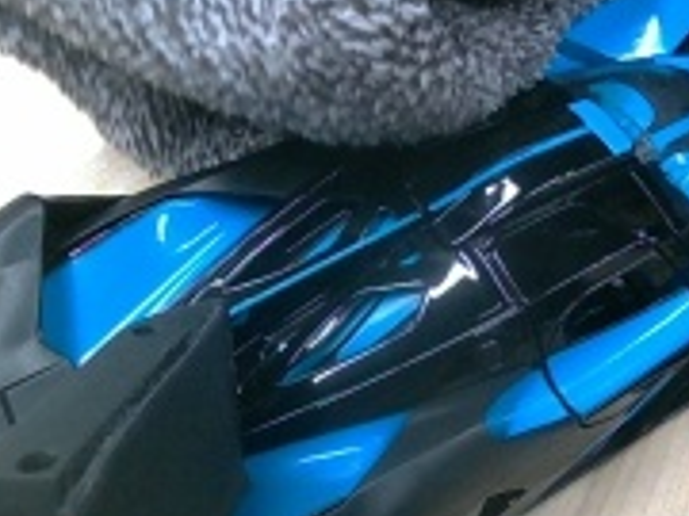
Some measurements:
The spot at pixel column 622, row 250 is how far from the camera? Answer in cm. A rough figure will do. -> 11 cm
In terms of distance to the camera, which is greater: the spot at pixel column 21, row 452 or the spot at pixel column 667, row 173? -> The spot at pixel column 667, row 173
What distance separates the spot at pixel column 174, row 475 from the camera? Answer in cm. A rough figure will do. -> 8 cm
